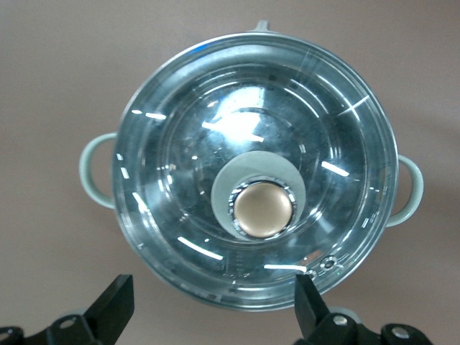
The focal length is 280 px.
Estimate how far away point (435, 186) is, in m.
0.38
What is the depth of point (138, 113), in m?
0.23
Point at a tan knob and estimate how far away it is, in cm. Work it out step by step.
Location: (262, 208)
Edge pixels: (238, 224), (287, 195)
Apparent size = sqrt((287 - 238)^2 + (224 - 195)^2) = 57 px
Real size: about 3.7 cm
Distance from the camera = focal length * real size / apparent size = 280 * 3.7 / 57 = 18.2 cm
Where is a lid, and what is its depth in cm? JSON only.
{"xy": [254, 168], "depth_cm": 19.8}
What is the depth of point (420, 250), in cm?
39.4
